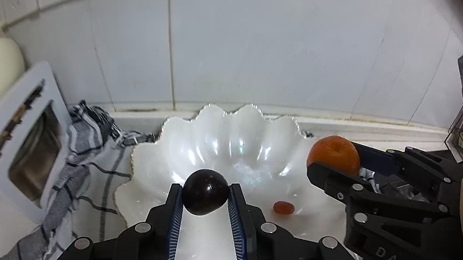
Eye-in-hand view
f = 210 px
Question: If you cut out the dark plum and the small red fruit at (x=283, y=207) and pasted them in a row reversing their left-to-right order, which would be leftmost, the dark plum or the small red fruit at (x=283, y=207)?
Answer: the small red fruit

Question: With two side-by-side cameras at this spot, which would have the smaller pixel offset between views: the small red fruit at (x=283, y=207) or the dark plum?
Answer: the small red fruit

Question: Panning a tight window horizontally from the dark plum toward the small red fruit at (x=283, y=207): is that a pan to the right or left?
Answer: right

